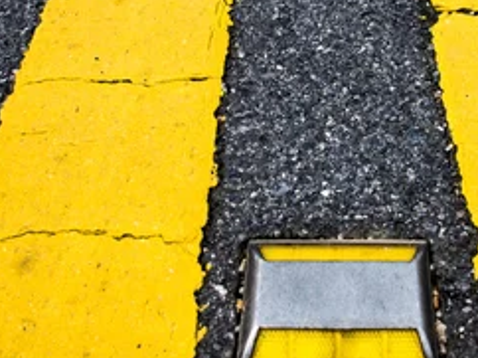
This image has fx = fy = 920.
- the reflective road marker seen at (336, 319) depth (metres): 0.48
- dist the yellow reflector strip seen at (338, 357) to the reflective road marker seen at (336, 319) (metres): 0.02
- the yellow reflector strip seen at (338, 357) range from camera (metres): 0.46
